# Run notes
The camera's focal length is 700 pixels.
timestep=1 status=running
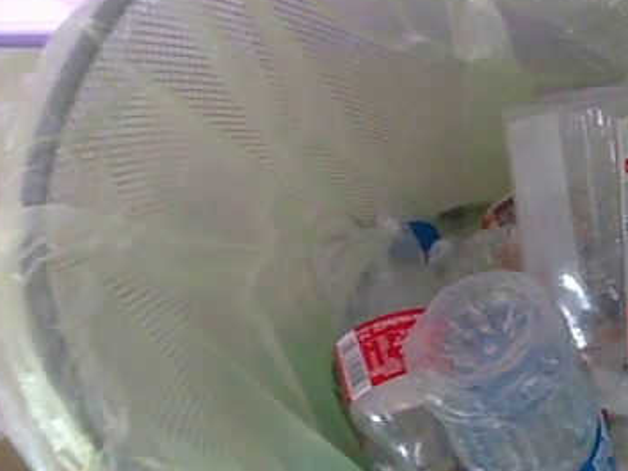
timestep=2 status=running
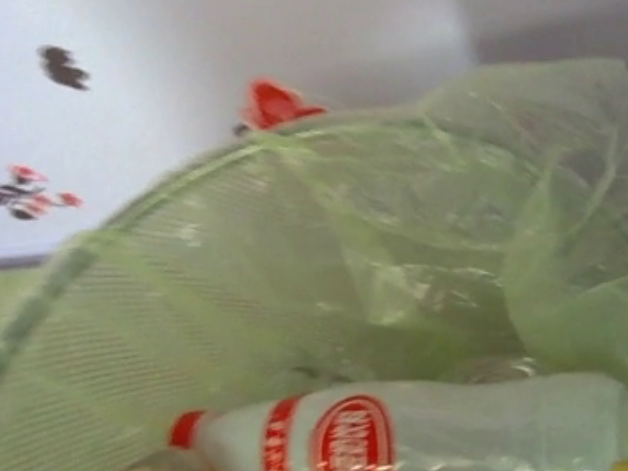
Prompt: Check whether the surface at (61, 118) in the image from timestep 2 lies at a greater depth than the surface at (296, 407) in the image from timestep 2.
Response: Yes

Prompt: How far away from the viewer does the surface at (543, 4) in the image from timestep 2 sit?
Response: Roughly 39.4cm

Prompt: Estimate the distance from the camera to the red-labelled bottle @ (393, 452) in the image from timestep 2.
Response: Roughly 25.7cm

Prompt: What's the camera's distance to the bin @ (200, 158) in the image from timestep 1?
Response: Roughly 27.4cm

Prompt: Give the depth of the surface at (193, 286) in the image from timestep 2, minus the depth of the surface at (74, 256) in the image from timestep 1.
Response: 10.7cm

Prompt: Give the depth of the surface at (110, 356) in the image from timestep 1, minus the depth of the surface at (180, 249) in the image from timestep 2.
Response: -11.1cm

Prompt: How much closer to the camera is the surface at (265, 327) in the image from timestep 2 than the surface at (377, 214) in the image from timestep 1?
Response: 7.3cm

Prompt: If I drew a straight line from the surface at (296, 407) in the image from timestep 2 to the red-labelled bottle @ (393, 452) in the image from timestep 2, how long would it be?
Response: Roughly 5.2cm

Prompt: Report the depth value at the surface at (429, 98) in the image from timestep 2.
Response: Roughly 24.5cm

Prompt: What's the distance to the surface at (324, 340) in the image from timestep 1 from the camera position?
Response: Roughly 40.0cm

